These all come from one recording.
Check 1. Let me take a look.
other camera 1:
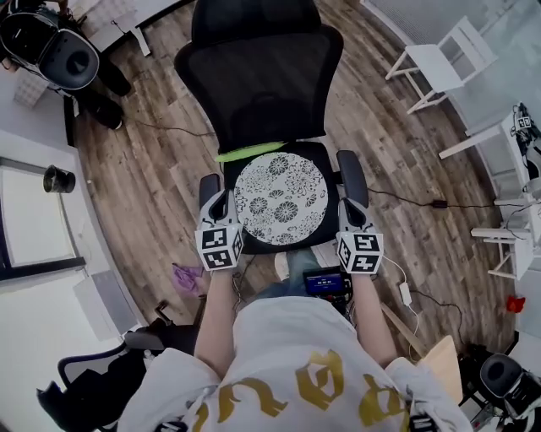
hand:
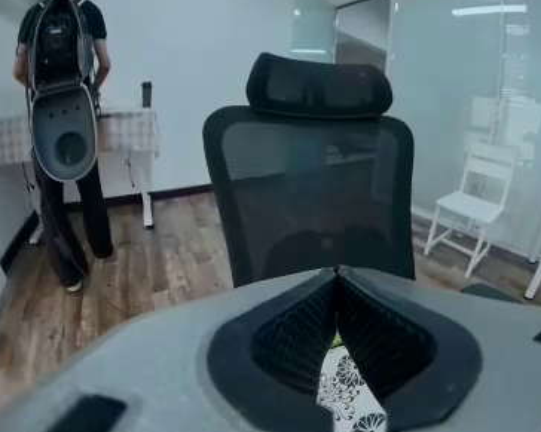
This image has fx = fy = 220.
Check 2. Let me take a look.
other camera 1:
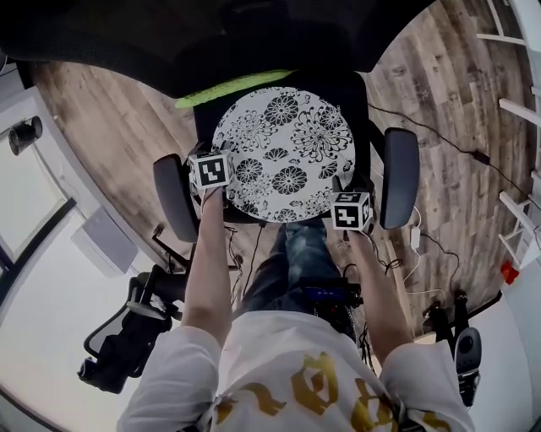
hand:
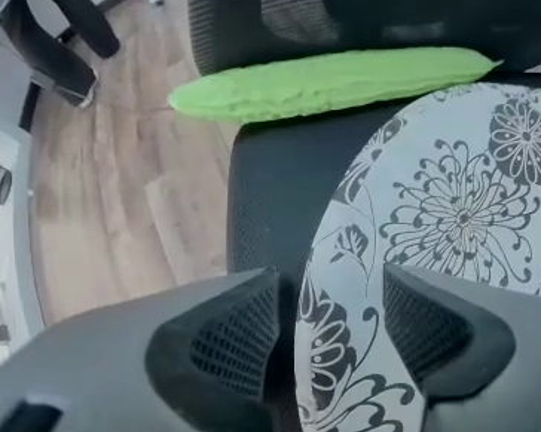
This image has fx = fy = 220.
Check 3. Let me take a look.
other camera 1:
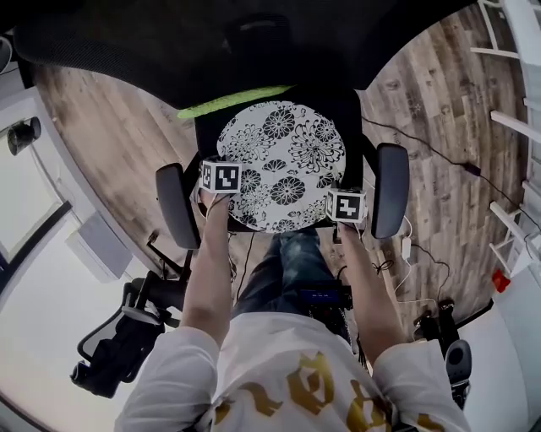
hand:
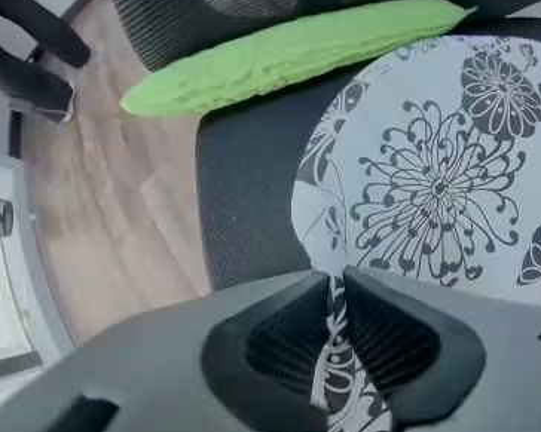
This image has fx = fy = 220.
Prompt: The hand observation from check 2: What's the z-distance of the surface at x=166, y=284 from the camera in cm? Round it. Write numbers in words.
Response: Sixty-seven centimetres.

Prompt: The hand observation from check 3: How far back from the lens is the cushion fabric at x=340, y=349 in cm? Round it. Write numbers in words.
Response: Eleven centimetres.

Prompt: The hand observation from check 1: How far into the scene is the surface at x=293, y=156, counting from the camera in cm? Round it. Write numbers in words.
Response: Forty-seven centimetres.

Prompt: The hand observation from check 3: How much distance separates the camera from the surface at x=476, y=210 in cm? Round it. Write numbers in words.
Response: Ten centimetres.

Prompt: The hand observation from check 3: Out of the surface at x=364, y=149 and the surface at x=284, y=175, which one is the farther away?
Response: The surface at x=284, y=175.

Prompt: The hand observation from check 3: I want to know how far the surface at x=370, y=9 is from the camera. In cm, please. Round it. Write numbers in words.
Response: Eleven centimetres.

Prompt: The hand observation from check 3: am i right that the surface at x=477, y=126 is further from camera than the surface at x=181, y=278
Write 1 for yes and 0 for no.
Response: 0

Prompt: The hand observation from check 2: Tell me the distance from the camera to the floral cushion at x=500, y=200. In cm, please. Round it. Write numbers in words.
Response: Ten centimetres.

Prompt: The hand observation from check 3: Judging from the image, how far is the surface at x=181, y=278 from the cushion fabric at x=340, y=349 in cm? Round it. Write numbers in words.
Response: Sixty-six centimetres.

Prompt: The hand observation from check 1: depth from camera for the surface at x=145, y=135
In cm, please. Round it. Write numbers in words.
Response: One hundred forty-six centimetres.

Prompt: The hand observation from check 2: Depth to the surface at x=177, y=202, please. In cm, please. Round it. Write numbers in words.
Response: Seventy centimetres.

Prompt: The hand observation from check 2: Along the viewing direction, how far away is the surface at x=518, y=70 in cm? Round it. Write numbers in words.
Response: Twelve centimetres.

